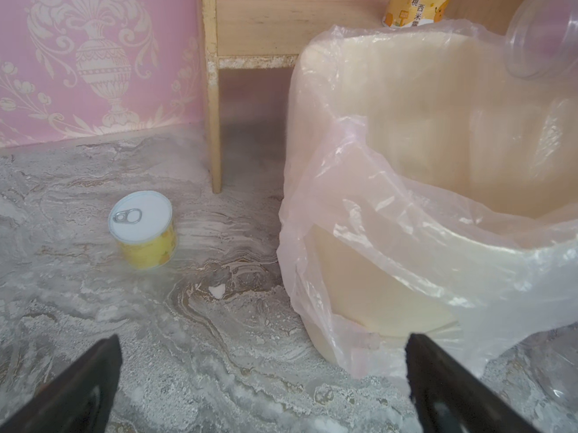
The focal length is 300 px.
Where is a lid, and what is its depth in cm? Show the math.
Location: (141, 213)
Edge pixels: (108, 222), (171, 212)
Size in pixels = sqrt((171 - 108)**2 + (222 - 212)**2) = 64 px
Actual size ~ 7.4 cm
Distance = focal length * actual size / size in pixels = 300 * 7.4 / 64 = 34.7 cm
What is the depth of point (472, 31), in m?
0.28
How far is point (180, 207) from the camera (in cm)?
45.6
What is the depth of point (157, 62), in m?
0.51
